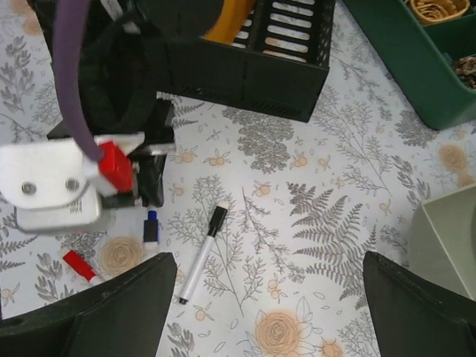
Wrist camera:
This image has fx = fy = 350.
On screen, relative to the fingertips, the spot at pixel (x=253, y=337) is lower.
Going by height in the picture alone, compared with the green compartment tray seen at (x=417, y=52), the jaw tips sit lower.
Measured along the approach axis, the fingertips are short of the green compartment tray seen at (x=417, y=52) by 33.7 cm.
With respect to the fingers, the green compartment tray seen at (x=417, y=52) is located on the right.
